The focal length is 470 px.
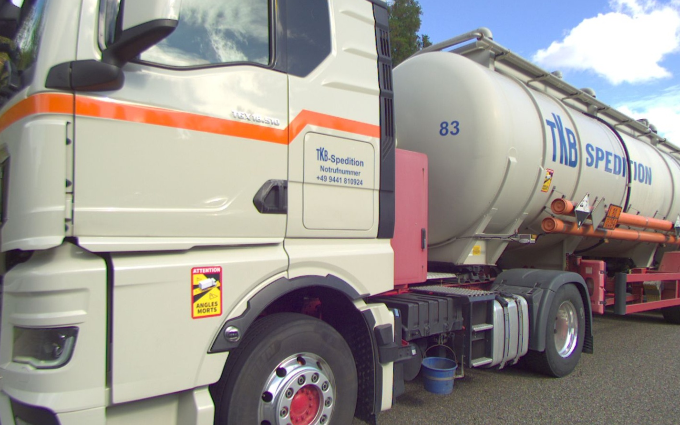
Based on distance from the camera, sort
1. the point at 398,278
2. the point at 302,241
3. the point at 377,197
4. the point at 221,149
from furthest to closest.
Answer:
the point at 398,278, the point at 377,197, the point at 302,241, the point at 221,149

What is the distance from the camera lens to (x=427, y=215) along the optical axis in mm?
5048

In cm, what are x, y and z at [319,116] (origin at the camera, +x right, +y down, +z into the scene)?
(-13, -56, 291)

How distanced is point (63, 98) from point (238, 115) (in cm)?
83

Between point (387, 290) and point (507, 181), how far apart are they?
5.38ft

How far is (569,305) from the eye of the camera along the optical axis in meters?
5.44

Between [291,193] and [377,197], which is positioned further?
[377,197]

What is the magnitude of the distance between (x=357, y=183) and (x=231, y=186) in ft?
3.03

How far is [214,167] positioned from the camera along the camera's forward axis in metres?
2.45

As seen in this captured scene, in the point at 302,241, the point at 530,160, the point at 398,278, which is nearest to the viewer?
the point at 302,241

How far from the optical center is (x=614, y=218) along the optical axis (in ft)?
19.5

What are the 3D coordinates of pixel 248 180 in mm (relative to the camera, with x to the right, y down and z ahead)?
(-500, -166, 2568)

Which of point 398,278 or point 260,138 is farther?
point 398,278

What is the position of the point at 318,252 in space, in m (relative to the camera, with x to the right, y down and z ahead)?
(-0.13, 0.23, 2.86)

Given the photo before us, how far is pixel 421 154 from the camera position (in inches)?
160

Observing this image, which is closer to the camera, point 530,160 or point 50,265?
point 50,265

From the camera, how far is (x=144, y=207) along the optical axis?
7.27 ft

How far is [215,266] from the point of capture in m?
2.40

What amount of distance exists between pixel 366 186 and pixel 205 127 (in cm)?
117

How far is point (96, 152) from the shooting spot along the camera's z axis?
6.88ft

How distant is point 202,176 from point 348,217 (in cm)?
104

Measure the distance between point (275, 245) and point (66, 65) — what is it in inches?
52.2

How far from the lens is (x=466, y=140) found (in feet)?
15.5
